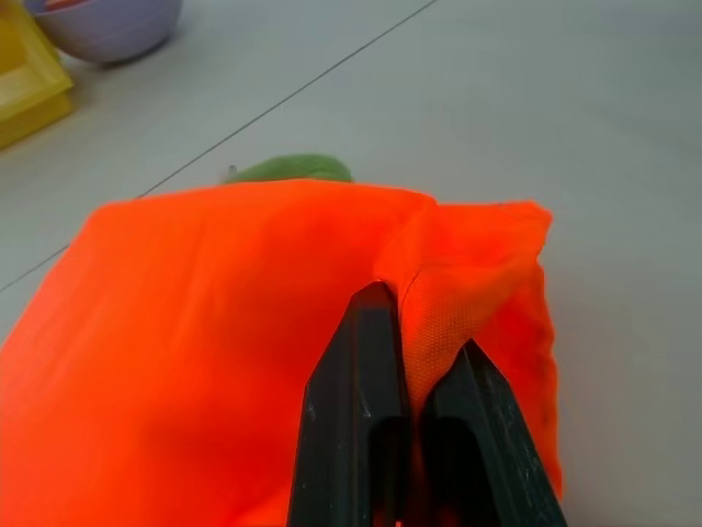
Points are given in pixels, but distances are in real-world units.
I want to know how far point (x=521, y=268) is from point (x=371, y=351). Use a full sentence.
The actual distance between point (x=521, y=268) and point (x=371, y=351) is close to 34 mm.
Is point (x=521, y=268) more distant from the camera than 46 mm? (yes/no)
Yes
What distance separates point (x=493, y=270) from the camera? Use a full sentence.
The range from the camera to point (x=493, y=270) is 76 mm.
